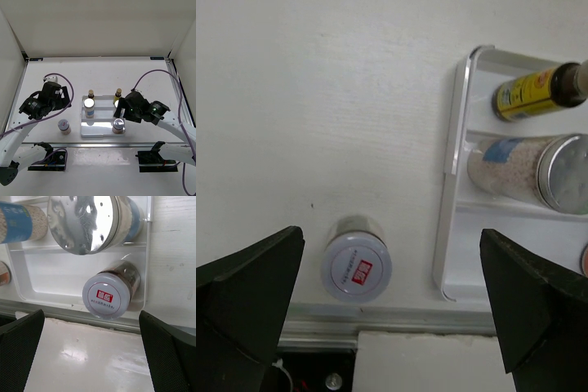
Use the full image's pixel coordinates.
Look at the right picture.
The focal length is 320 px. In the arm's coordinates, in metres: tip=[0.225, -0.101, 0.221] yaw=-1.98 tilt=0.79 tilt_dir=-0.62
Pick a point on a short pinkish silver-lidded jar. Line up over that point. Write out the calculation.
Short pinkish silver-lidded jar: at (356, 267)
Spot straight below the gripper: (359, 192)
Offset right in the picture: about -0.010 m
Offset up in the picture: about -0.055 m
Picture right, in the arm's axes = (cos(yaw), sin(yaw)) = (cos(-1.98), sin(-1.98)) = (-0.398, -0.917)
Picture up, in the arm's axes = (-sin(yaw), cos(yaw)) = (0.917, -0.398)
Move = offset right * picture right + offset up * picture up = -0.010 * (-0.398, -0.917) + (-0.055) * (0.917, -0.398) = (-0.046, 0.031) m
Target = tip + move = (0.225, -0.101) + (-0.046, 0.031) = (0.179, -0.070) m
Length of the move = sqrt((-0.046)^2 + 0.031^2) = 0.055 m
Lined up to begin with (within 0.02 m)? 0.055 >= 0.02, so no
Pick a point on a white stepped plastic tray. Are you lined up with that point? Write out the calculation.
White stepped plastic tray: at (444, 245)
Spot straight below the gripper: (359, 192)
Offset right in the picture: about 0.088 m
Offset up in the picture: about -0.055 m
Picture right, in the arm's axes = (cos(yaw), sin(yaw)) = (cos(-1.98), sin(-1.98)) = (-0.398, -0.917)
Picture up, in the arm's axes = (-sin(yaw), cos(yaw)) = (0.917, -0.398)
Move = offset right * picture right + offset up * picture up = 0.088 * (-0.398, -0.917) + (-0.055) * (0.917, -0.398) = (-0.085, -0.059) m
Target = tip + move = (0.225, -0.101) + (-0.085, -0.059) = (0.140, -0.160) m
Length of the move = sqrt((-0.085)^2 + (-0.059)^2) = 0.103 m
Lined up (within 0.02 m)? 0.103 >= 0.02, so no
